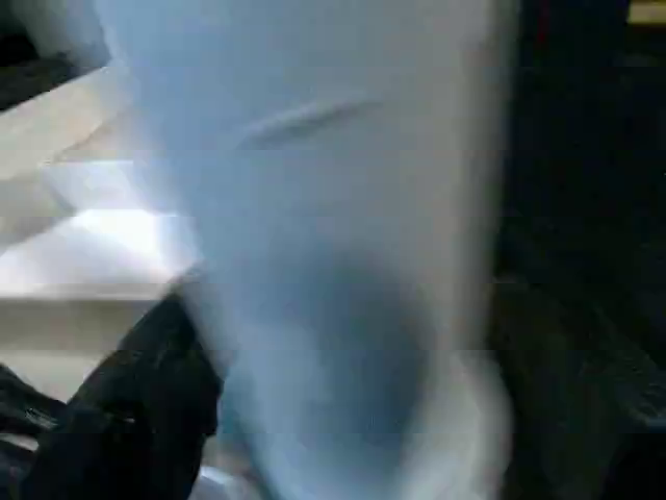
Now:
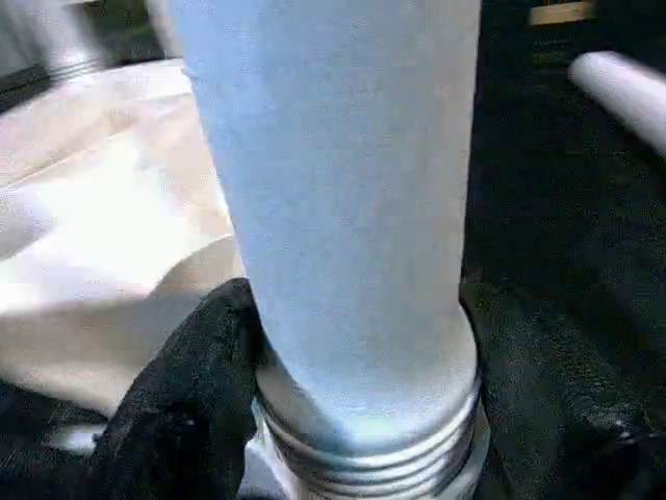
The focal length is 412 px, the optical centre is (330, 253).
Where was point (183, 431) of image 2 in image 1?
on the gripper
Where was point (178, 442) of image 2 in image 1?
on the gripper
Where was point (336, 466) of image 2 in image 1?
out of view
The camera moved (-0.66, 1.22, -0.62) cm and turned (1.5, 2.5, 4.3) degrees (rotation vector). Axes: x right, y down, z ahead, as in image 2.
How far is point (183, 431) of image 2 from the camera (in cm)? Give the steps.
In image 1: it moves with the camera, so can't triangulate
Depth ≈ 6.1 cm
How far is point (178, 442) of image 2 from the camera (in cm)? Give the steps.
In image 1: it moves with the camera, so can't triangulate
Depth ≈ 6.0 cm
